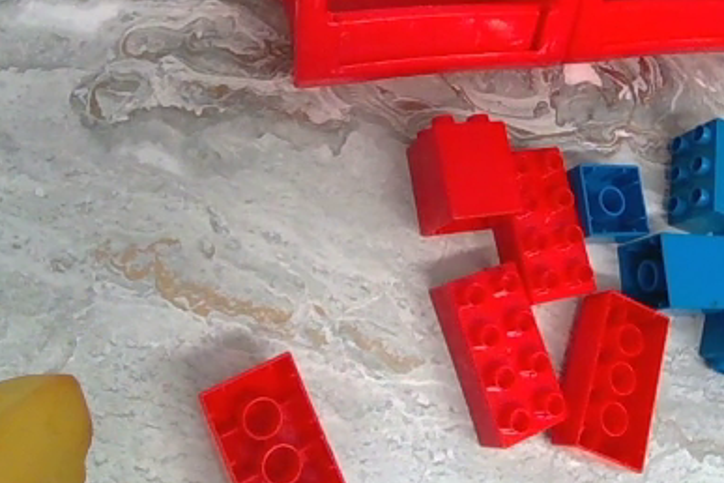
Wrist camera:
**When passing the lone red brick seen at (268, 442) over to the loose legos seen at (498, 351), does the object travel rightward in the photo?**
yes

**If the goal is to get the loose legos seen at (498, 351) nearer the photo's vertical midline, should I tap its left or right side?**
right

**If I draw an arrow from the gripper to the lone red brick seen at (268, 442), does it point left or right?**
left

